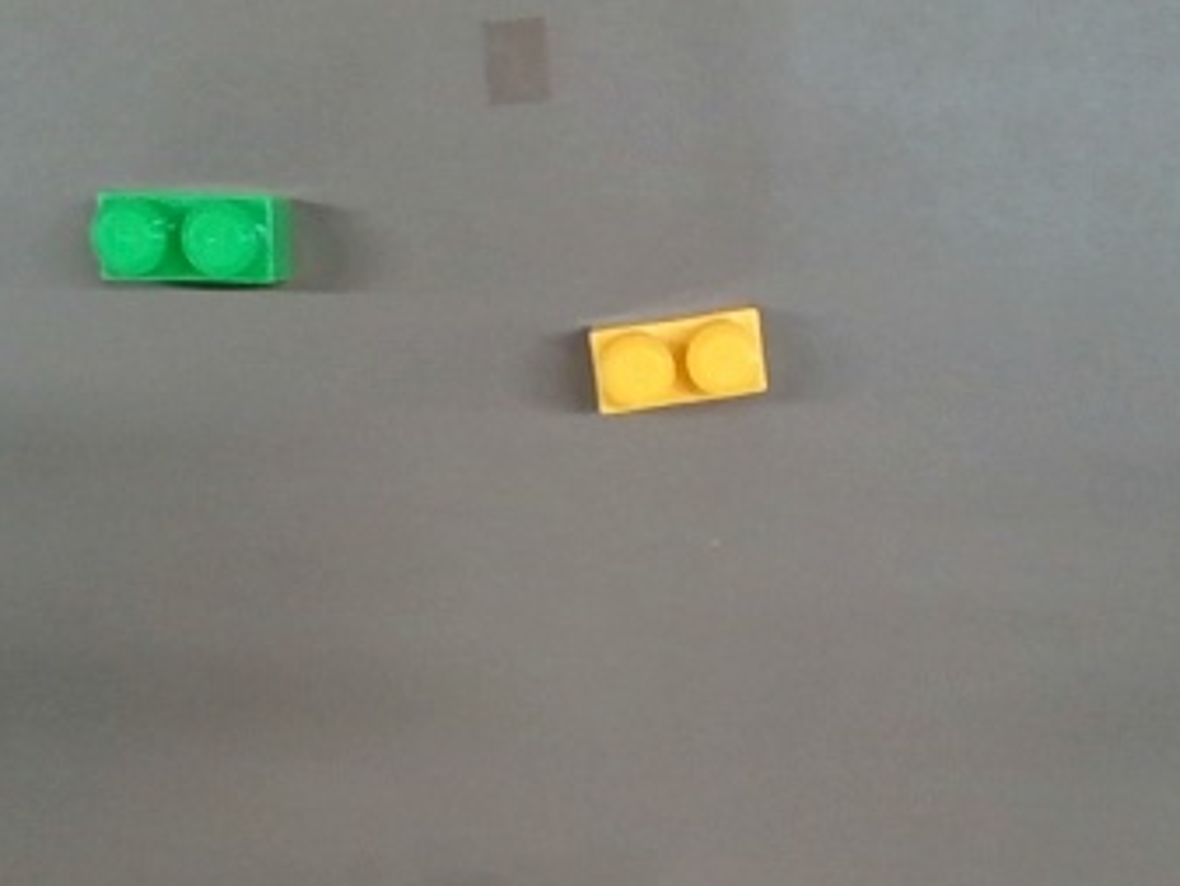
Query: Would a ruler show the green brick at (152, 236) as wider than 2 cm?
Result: yes
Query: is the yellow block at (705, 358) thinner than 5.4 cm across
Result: yes
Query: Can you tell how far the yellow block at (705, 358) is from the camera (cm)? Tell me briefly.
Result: Approximately 49.0 cm.
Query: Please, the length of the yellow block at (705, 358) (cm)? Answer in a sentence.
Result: I'd say 5.9 cm.
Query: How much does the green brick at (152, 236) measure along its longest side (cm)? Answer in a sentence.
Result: My estimate is 6.8 cm.
